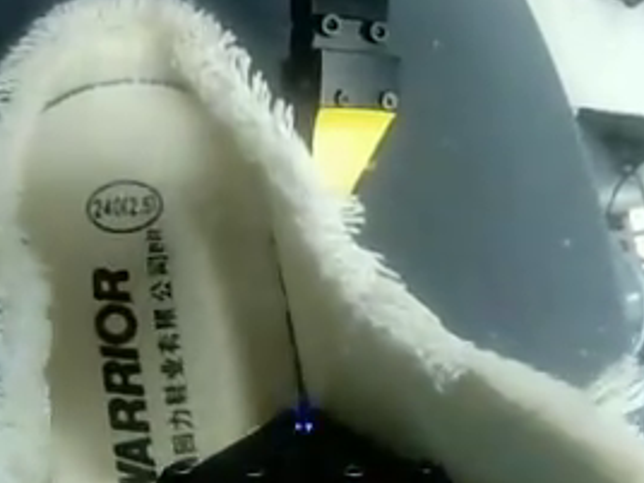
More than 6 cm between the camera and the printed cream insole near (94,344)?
yes
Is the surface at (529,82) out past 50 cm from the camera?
no
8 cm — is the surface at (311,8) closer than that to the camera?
no
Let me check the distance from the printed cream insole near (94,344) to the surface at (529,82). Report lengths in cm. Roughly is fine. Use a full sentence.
As the crow flies, the printed cream insole near (94,344) to the surface at (529,82) is 20 cm.
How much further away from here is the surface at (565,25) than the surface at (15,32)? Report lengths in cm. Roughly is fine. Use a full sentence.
The range offset of the surface at (565,25) beyond the surface at (15,32) is 144 cm.
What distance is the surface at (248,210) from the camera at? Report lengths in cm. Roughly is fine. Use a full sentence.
The surface at (248,210) has a depth from the camera of 11 cm.
